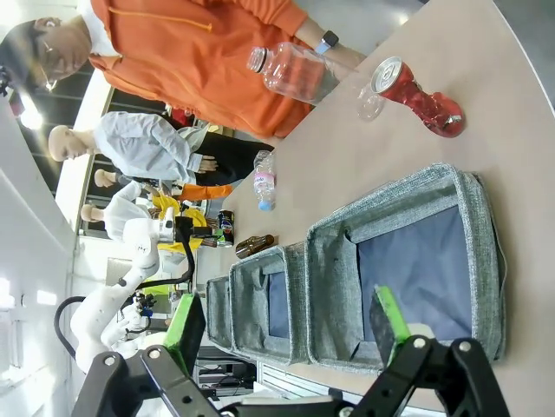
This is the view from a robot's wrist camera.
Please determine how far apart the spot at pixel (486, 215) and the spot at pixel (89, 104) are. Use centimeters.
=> roughly 481.2 cm
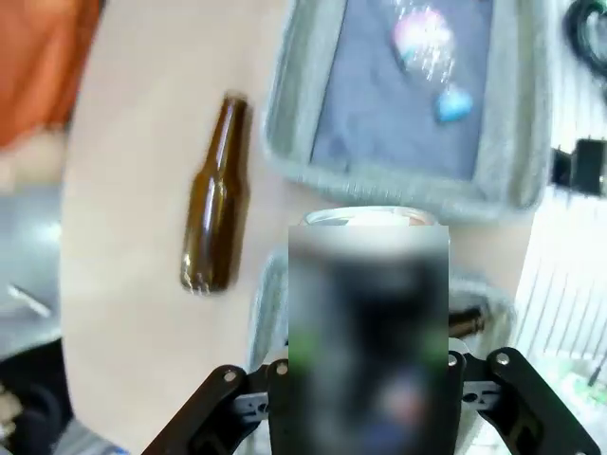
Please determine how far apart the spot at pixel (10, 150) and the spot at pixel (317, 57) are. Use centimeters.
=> roughly 46.3 cm
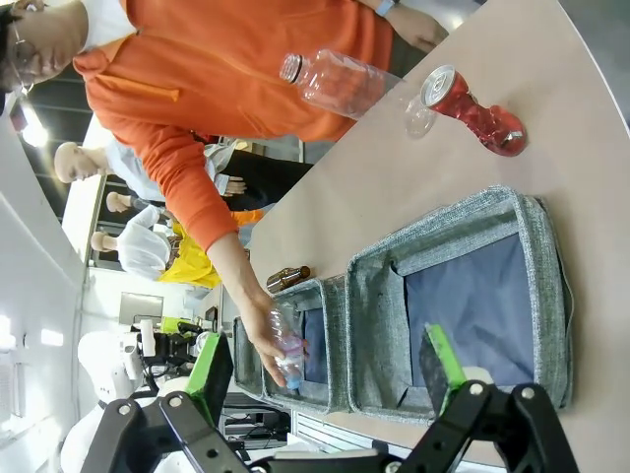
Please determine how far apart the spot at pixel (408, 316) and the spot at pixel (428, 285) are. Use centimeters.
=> roughly 6.0 cm
